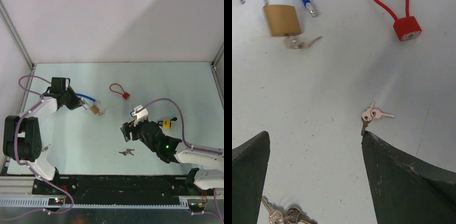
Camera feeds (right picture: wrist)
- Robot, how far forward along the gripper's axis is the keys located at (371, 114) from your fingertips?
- 9.3 centimetres
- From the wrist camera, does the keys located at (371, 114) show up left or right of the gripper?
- right
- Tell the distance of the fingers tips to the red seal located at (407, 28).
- 25.6 centimetres
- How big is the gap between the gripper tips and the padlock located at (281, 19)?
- 20.6 centimetres
